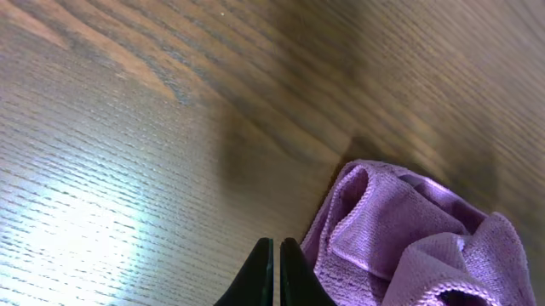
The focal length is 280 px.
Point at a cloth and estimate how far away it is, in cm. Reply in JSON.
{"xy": [404, 246], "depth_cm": 18.1}
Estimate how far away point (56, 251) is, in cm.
15.1
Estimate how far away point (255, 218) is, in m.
0.18
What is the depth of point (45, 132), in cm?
14.4
